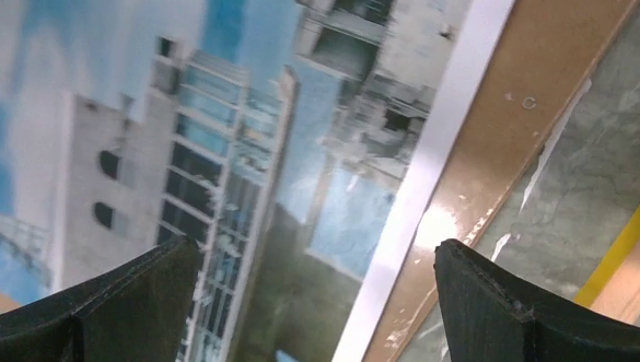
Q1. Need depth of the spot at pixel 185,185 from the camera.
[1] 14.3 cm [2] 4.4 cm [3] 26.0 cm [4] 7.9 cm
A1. 3

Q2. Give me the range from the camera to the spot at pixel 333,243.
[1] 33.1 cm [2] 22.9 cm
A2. 2

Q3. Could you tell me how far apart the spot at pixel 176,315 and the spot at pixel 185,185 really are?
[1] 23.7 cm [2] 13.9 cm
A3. 2

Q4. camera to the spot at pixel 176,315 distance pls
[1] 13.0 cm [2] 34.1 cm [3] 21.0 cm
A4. 1

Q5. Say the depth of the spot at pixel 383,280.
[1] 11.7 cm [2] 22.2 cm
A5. 2

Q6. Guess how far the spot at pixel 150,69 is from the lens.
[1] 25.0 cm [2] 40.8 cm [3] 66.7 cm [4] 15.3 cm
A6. 1

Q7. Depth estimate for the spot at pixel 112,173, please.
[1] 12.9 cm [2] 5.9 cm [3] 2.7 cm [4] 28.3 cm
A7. 4

